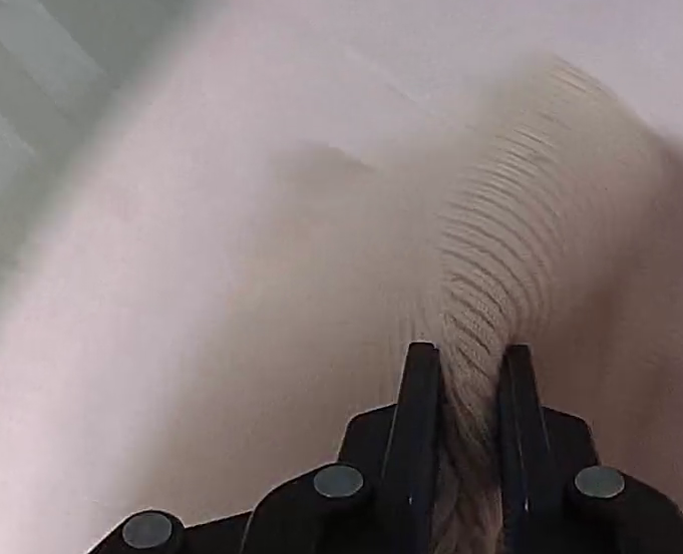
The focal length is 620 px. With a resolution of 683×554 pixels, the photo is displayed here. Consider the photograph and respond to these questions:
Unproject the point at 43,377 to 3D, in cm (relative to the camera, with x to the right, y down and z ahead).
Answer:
(-28.4, 9.9, 53.3)

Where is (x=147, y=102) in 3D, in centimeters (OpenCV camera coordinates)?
(-31.1, -26.0, 91.1)

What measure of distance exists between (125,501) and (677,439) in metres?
0.297

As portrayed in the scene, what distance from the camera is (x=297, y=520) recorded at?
7.6cm

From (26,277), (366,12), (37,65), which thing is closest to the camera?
(366,12)

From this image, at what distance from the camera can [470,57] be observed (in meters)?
0.376

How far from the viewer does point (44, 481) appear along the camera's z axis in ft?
1.371

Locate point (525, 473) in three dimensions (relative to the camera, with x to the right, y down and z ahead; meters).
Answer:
(0.025, 0.028, 0.082)

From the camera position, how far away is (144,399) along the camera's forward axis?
38.3 cm

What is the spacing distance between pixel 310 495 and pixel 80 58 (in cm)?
206.7

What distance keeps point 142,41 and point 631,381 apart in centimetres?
219.1

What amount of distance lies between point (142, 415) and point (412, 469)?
1.050ft

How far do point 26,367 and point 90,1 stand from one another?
5.618 feet

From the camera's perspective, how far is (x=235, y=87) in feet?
2.137

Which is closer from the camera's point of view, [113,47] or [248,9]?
[248,9]

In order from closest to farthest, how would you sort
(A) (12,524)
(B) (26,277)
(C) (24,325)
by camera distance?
(A) (12,524), (C) (24,325), (B) (26,277)

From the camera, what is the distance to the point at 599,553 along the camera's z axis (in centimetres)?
6.9

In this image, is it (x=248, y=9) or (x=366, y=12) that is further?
(x=248, y=9)

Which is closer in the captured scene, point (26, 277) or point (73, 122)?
point (26, 277)

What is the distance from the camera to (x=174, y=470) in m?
0.309

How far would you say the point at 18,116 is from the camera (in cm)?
162.3

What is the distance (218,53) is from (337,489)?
81.8 centimetres

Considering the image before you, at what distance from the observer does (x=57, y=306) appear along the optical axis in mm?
620
